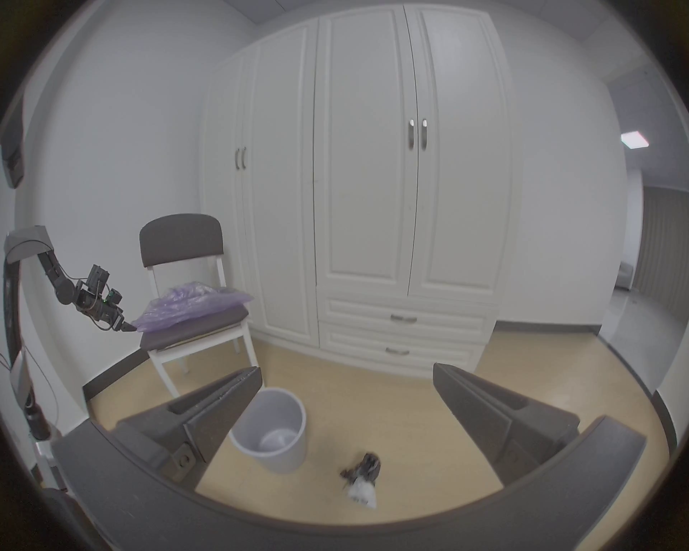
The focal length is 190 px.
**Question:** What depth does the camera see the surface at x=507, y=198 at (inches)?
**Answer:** Along the camera's viewing axis, the surface at x=507, y=198 is 19.7 in out.

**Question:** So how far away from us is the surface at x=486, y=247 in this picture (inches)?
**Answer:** The distance between the lens and the surface at x=486, y=247 is 22.8 in.

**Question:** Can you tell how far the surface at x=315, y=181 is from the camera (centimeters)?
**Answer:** The distance between the lens and the surface at x=315, y=181 is 69.0 cm.

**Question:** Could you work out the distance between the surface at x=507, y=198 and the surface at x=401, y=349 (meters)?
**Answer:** Between the surface at x=507, y=198 and the surface at x=401, y=349, the distance is 0.755 m.

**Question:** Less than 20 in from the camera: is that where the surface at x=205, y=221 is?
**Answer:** no

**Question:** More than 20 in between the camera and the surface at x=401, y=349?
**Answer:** yes

